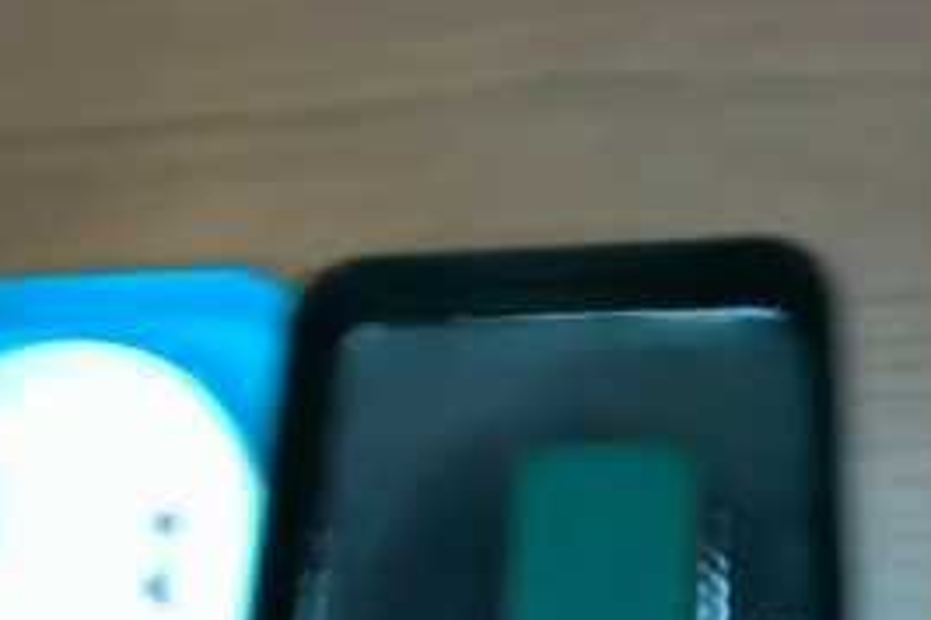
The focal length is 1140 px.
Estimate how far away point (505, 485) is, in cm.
40.0
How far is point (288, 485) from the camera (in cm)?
39.5
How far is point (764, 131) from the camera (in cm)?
43.0
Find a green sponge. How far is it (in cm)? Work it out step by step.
Pixel: (600, 565)
Endpoints: (506, 598), (695, 601)
Size in pixels = √((695 - 506)² + (601 - 598)²) = 189 px
Real size ≈ 5.8 cm
Distance = focal length × real size / size in pixels = 1140 × 5.8 / 189 = 35.0 cm
